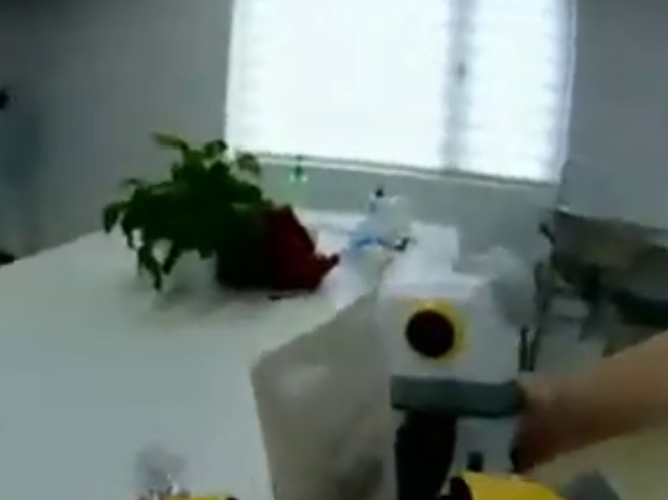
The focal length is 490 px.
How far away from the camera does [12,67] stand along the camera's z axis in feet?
9.059

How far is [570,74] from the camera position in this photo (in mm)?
2144

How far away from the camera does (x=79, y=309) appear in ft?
3.063

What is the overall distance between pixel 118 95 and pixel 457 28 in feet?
6.501

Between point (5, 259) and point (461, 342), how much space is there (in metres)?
3.899

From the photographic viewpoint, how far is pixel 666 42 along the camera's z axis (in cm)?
195.5

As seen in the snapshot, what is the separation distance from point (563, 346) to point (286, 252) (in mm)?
1609

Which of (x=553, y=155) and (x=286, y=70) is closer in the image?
(x=553, y=155)

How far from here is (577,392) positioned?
284 mm

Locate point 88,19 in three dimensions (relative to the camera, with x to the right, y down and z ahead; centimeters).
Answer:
(-154.9, -147.7, 258.1)

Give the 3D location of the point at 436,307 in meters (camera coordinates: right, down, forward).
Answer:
(0.046, 0.026, 0.215)

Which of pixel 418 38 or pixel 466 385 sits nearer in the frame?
pixel 466 385

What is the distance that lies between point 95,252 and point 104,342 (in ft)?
1.901

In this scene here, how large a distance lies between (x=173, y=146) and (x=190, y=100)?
1.679 meters

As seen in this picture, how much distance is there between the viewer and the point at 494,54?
2.236 meters

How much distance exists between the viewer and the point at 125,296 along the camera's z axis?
103.2 centimetres

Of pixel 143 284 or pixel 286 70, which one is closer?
pixel 143 284

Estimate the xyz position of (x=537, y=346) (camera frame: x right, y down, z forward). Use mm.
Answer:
(967, 453, 2143)

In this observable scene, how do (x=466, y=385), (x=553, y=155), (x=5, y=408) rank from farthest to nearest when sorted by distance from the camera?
(x=553, y=155) > (x=5, y=408) > (x=466, y=385)

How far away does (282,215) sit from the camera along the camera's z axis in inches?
45.81

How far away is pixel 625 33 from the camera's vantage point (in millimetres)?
2006

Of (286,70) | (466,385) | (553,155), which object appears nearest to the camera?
(466,385)

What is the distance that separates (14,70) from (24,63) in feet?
0.353
